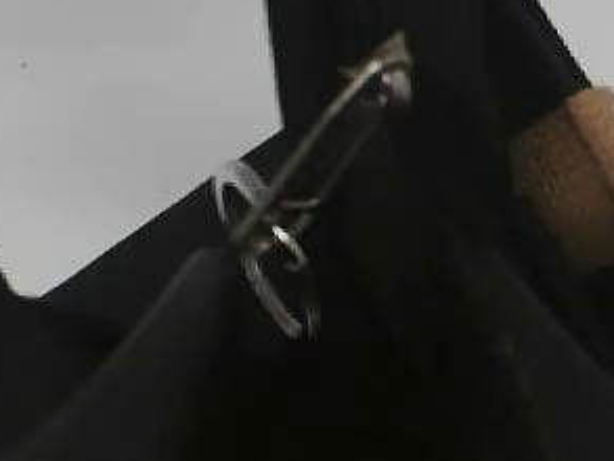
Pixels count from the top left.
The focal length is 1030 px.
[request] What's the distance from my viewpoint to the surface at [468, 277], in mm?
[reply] 109 mm.
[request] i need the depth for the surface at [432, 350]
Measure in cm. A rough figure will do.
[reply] 12 cm.
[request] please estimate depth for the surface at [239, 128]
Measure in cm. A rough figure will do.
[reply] 33 cm.
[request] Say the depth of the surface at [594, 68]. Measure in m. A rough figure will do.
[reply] 0.35 m.
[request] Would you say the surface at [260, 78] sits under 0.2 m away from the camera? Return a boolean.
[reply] False
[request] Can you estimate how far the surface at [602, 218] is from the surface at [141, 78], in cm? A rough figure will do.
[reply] 20 cm.
